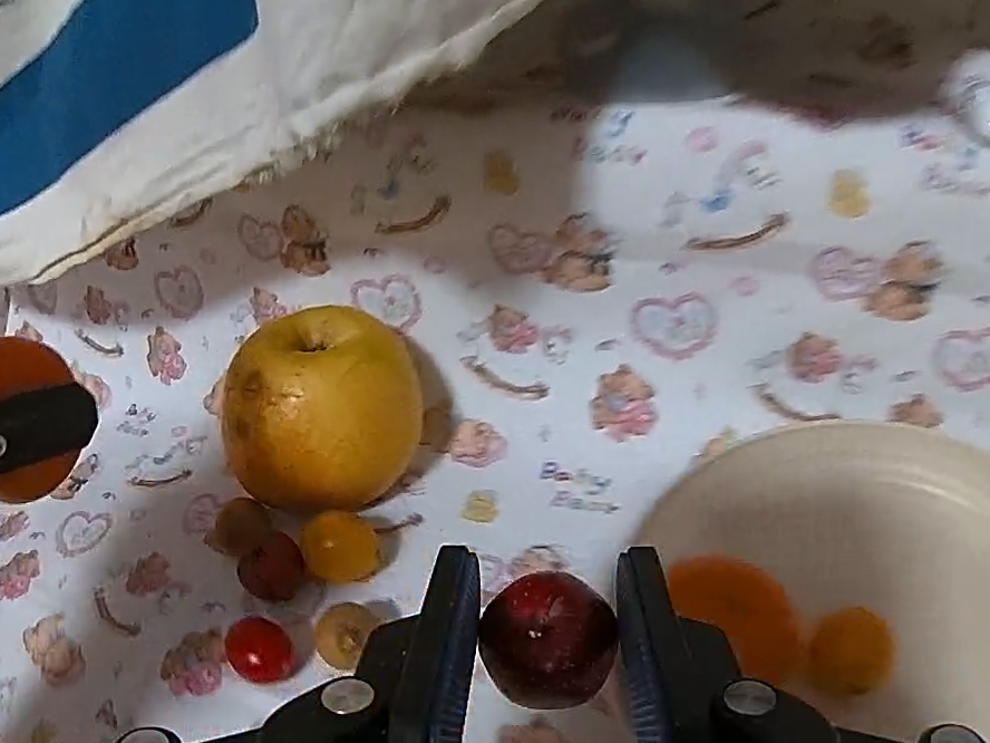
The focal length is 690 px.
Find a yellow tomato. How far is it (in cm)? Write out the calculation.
Location: (339, 547)
Endpoints: (329, 509), (351, 583)
Size in the image = √((351 - 329)² + (583 - 509)²) = 77 px
Actual size ≈ 2.9 cm
Depth = focal length · actual size / size in the image = 690 · 2.9 / 77 = 26.0 cm
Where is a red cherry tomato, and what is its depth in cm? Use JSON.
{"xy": [258, 649], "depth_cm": 21.0}
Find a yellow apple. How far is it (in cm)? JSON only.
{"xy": [323, 407], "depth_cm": 24.7}
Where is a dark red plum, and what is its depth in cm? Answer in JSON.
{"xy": [550, 637], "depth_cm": 11.5}
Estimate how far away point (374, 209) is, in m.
0.280
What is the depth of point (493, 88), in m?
0.264
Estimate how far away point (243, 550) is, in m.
0.259
